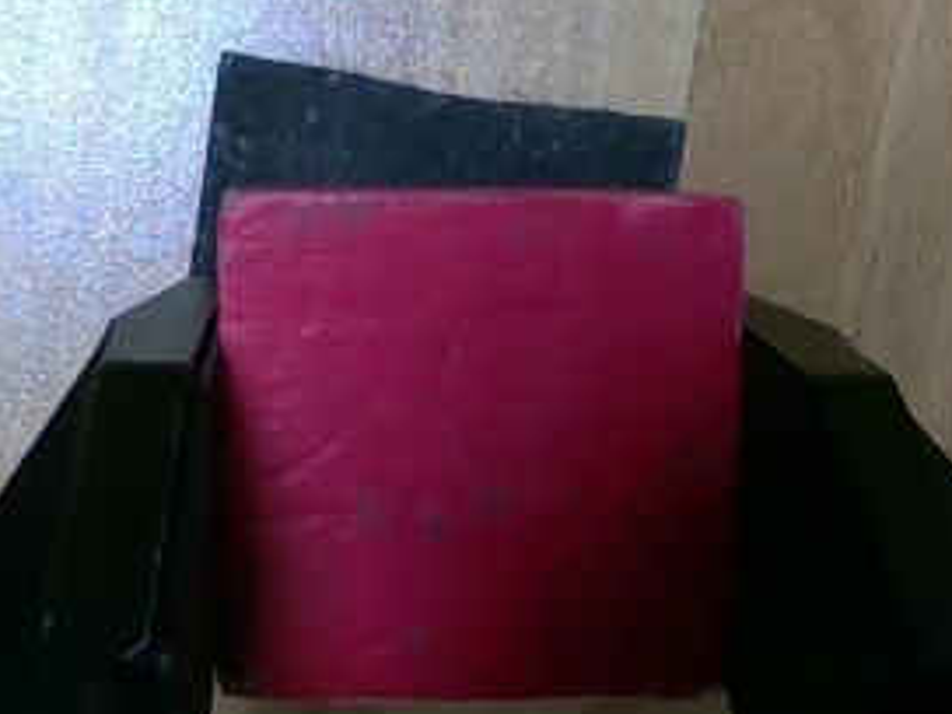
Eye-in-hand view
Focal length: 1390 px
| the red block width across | 1.6 inches. |
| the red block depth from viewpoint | 4.2 inches. |
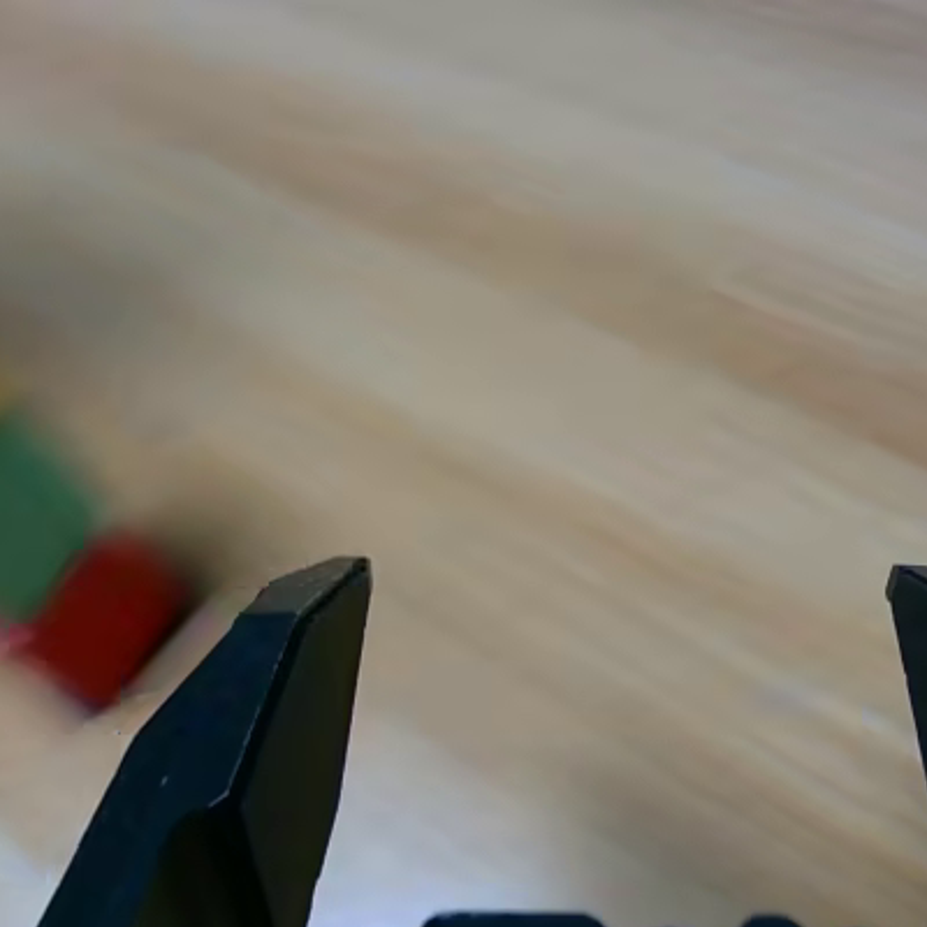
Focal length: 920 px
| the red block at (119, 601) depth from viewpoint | 9.2 inches. |
